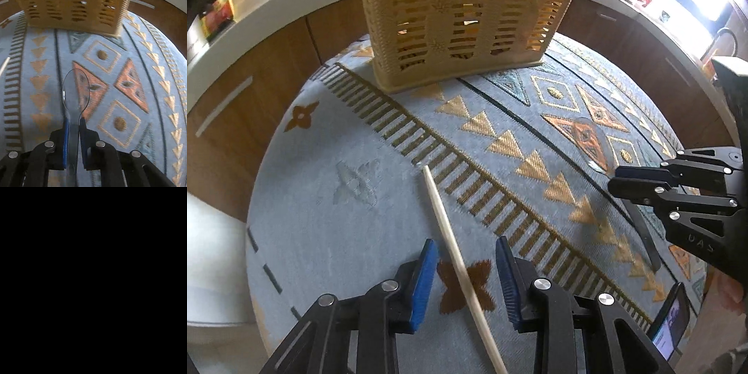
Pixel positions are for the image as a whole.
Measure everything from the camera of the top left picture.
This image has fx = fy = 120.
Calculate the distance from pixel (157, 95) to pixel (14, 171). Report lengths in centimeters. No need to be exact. ~19 centimeters.
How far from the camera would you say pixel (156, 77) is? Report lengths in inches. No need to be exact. ~7 inches.
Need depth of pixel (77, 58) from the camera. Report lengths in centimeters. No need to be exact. ~16 centimeters.
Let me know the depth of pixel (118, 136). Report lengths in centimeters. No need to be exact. ~14 centimeters.
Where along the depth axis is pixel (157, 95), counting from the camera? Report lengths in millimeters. ~160 millimeters.
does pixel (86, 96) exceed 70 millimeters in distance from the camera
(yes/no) Yes.
